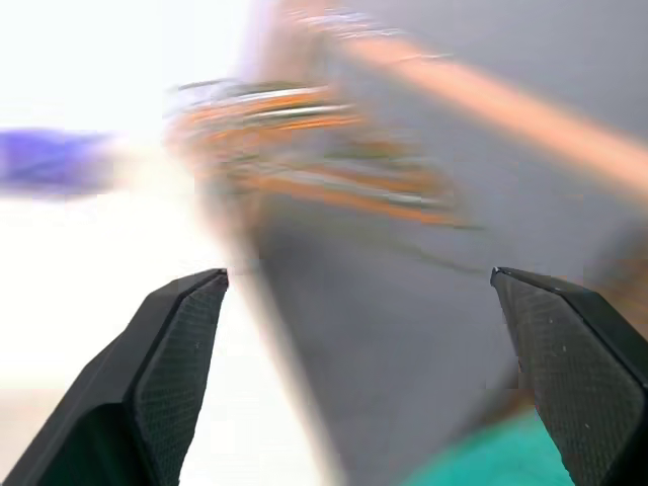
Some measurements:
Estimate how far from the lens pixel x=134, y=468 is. approx. 6.3 cm
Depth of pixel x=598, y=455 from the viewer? approx. 6.6 cm
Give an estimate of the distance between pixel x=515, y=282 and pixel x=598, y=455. approx. 3.8 cm
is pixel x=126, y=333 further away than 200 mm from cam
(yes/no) no
